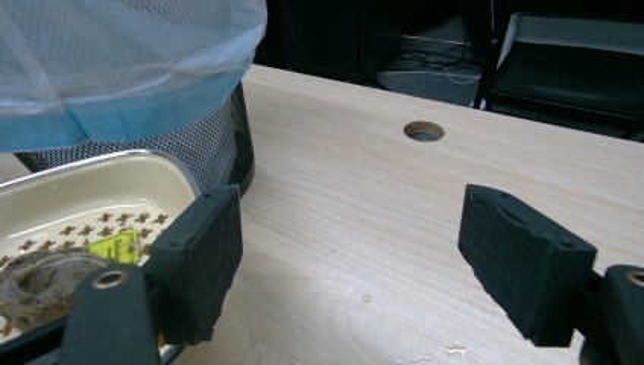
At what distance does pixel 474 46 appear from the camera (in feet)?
6.628

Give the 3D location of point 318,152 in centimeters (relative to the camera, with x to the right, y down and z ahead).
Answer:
(-0.4, -3.5, 39.7)

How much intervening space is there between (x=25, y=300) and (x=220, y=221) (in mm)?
105

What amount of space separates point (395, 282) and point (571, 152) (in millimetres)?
272

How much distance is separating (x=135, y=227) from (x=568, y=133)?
18.22 inches

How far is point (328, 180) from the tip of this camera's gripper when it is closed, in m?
0.244

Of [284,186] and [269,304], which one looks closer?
[269,304]

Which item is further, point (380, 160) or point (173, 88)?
point (380, 160)

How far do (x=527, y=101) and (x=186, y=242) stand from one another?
1090 mm

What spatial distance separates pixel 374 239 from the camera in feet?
0.955

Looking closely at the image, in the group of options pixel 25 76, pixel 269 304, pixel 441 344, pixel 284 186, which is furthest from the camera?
pixel 284 186

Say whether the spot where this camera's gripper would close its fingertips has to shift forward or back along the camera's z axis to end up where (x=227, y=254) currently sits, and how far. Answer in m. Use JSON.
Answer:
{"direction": "back", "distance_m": 0.027}

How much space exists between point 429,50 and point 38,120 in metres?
2.386

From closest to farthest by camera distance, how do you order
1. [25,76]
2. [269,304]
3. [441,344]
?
[25,76] → [441,344] → [269,304]

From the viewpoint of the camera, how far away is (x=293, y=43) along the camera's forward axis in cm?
177.4

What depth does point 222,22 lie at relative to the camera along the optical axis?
0.781 ft

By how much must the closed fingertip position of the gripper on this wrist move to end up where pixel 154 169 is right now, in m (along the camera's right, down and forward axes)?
(-0.101, -0.013, 0.070)

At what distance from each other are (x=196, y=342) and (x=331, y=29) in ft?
5.885

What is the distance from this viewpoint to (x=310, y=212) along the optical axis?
32.2 centimetres

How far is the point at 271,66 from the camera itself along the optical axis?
1785 millimetres

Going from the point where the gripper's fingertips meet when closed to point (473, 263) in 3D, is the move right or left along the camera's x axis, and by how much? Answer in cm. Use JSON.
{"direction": "right", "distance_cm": 3.4}

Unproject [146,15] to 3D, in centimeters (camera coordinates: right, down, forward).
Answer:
(-10.1, -9.6, 19.0)

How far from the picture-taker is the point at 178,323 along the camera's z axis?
6.7cm

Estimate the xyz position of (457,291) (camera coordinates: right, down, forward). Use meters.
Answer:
(0.103, 0.082, 0.248)

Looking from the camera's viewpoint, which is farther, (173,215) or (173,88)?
(173,88)

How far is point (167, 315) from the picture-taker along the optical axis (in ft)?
0.220

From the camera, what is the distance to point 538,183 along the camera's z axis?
0.332m
